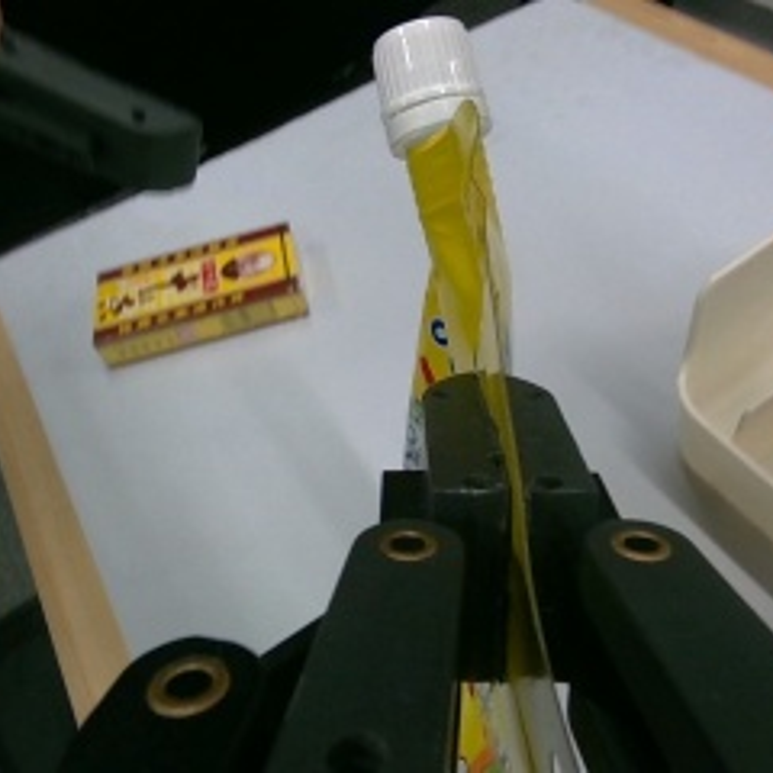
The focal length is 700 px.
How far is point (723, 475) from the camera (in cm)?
27.9
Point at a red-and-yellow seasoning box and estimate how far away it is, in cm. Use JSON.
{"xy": [210, 291], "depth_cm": 39.9}
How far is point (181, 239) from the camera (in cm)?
46.7
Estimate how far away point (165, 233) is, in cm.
47.4
